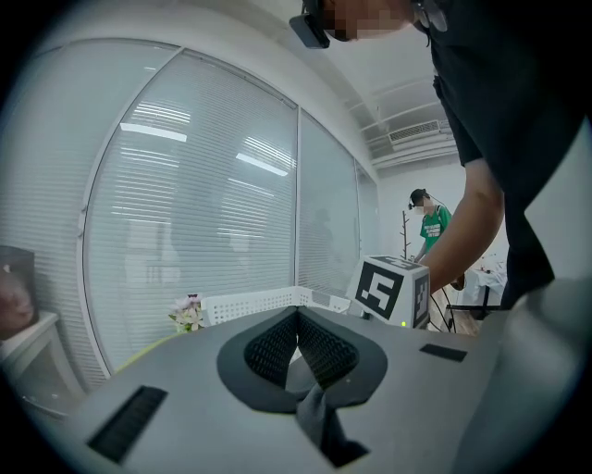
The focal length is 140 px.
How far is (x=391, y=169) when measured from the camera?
2.31 m

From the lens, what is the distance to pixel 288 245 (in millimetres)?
864

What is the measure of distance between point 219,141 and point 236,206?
367 millimetres

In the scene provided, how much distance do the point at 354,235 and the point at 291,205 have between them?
36.96 inches

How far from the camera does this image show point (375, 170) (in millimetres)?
2392

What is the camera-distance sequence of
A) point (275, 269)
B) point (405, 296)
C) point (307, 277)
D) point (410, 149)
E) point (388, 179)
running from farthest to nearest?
point (388, 179), point (410, 149), point (307, 277), point (275, 269), point (405, 296)

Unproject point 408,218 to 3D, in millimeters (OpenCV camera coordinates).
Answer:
(1996, -338, 2086)

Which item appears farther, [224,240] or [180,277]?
[224,240]

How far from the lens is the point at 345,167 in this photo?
1.49 meters

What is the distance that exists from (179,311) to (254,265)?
423mm

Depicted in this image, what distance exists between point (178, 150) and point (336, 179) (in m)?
1.27

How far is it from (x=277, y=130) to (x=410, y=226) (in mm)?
2525

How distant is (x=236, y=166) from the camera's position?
0.66m

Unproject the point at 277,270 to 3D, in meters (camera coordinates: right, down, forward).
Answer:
(-0.107, 0.200, 0.805)

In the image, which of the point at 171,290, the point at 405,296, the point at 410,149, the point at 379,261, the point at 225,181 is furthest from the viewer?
the point at 410,149

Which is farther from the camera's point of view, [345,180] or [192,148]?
[345,180]

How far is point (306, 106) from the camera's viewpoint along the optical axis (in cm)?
109.4

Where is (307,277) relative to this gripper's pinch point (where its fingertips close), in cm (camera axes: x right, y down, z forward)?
(7.2, 22.9, 84.3)

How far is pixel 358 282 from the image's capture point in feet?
0.54

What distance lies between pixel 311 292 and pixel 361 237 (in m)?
1.40

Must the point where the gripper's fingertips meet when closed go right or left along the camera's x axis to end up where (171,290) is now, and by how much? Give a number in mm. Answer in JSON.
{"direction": "left", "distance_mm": 517}

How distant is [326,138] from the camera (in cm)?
125.7

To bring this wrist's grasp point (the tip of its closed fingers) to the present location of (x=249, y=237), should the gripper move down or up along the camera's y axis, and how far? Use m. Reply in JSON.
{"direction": "up", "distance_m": 0.051}

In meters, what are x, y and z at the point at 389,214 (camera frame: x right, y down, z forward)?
(1.730, -0.419, 2.283)

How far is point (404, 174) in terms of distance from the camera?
214.3cm

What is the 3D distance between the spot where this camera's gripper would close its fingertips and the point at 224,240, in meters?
0.61
